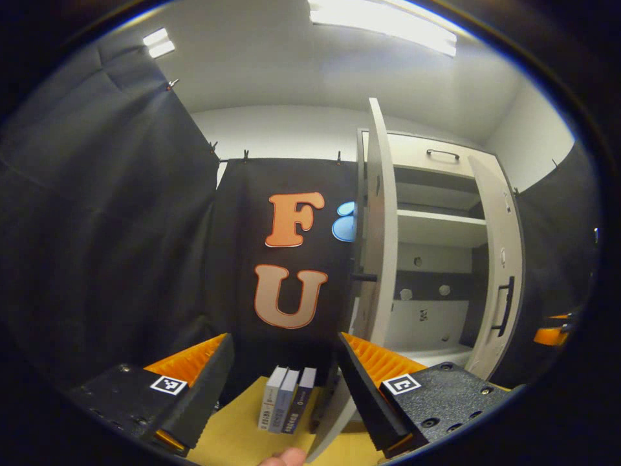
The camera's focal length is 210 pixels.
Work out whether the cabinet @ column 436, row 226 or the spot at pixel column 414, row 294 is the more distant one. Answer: spot at pixel column 414, row 294
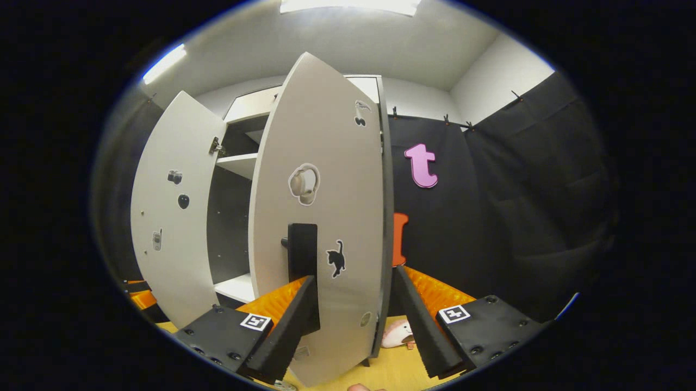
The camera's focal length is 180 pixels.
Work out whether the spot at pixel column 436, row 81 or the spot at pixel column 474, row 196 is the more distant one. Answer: spot at pixel column 436, row 81
